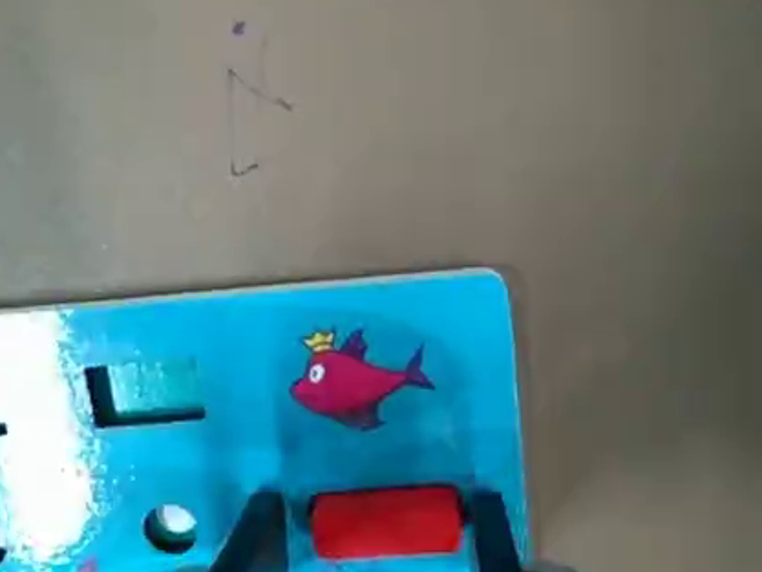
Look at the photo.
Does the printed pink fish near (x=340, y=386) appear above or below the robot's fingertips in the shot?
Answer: above
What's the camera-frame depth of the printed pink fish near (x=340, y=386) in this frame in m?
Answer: 0.155m
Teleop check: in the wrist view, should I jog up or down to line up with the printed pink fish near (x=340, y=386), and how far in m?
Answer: 0.030m up
